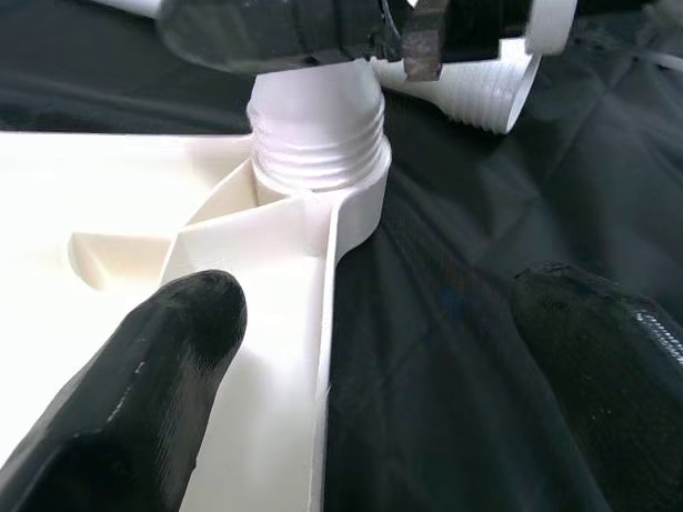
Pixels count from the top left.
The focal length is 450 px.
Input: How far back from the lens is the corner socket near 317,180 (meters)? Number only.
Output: 0.192
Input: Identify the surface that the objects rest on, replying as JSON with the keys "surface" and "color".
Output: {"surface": "wrinkled cloth or sheet", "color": "black"}
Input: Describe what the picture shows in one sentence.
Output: Two black gripper fingers frame a white compartmented tray with a ridged white cup in its corner, while another ridged white cup lies on its side behind it and a dark mechanical arm reaches in from the top.
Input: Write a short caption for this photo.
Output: A white ridged cup sits in the round corner holder of a white tray.
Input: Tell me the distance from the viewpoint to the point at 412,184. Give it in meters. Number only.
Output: 0.282
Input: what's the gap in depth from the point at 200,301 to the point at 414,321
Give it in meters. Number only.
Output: 0.136
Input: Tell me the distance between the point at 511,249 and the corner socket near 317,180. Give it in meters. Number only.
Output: 0.123
